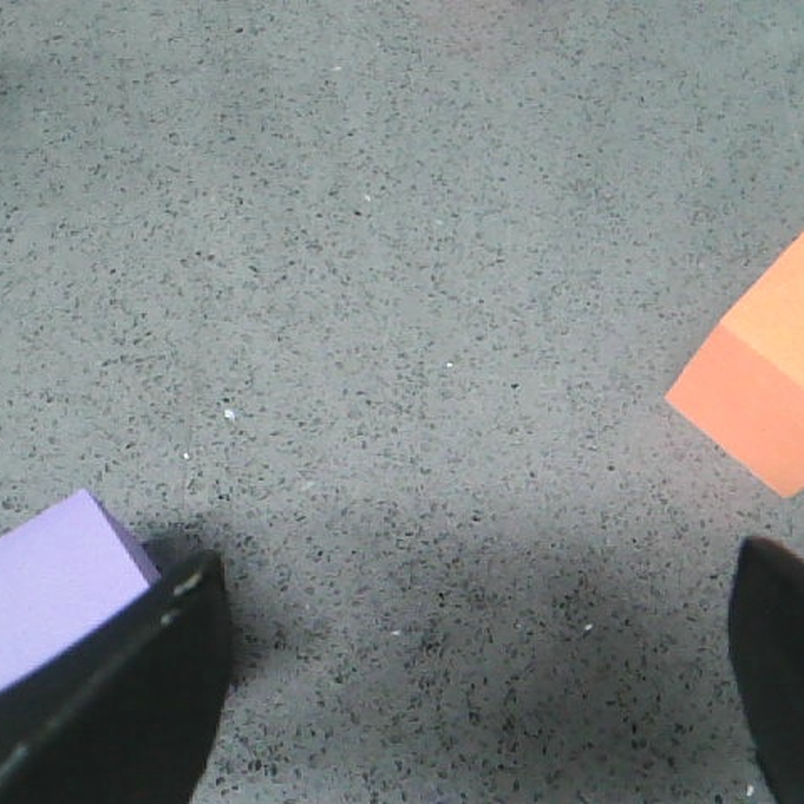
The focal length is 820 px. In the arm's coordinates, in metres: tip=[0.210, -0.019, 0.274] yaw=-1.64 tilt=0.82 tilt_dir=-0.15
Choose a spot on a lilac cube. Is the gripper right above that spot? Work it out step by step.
Lilac cube: pixel (32, 590)
Where the gripper would land: (456, 712)
Offset right in the picture ≈ -0.111 m
Offset up in the picture ≈ 0.025 m
Picture right, in the arm's axes = (cos(yaw), sin(yaw)) = (cos(-1.64), sin(-1.64)) = (-0.069, -0.998)
Picture up, in the arm's axes = (-sin(yaw), cos(yaw)) = (0.998, -0.069)
Move = offset right * picture right + offset up * picture up = -0.111 * (-0.069, -0.998) + 0.025 * (0.998, -0.069) = (0.033, 0.109) m
Goal = tip + move = (0.210, -0.019) + (0.033, 0.109) = (0.243, 0.090) m
Length of the move = sqrt(0.033^2 + 0.109^2) = 0.114 m
Lined up (within 0.02 m)? 0.114 >= 0.02, so no
